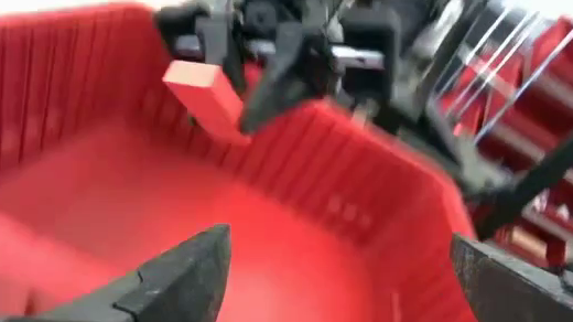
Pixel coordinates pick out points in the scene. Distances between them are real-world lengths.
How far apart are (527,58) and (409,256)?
206.4 cm

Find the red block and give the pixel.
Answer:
[205, 92]

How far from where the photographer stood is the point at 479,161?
1.271 metres

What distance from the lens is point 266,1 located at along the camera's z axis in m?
0.254

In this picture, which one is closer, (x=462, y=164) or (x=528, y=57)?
(x=462, y=164)

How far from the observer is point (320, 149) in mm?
577

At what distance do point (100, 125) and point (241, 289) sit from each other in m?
0.327

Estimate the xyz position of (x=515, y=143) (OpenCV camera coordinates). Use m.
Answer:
(1.313, -0.099, 1.977)

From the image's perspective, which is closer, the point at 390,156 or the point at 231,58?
the point at 231,58

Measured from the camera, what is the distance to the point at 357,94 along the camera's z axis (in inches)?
10.20

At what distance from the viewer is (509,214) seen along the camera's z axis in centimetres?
64.0

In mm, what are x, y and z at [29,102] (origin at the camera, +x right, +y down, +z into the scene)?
(-279, -64, 403)

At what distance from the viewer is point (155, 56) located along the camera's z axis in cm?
55.1

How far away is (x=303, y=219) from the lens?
24.77 inches

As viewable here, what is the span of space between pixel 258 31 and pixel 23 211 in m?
0.354

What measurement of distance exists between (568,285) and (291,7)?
249 mm

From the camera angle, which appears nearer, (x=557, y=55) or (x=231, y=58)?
(x=231, y=58)

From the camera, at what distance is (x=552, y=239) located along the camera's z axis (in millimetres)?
2070
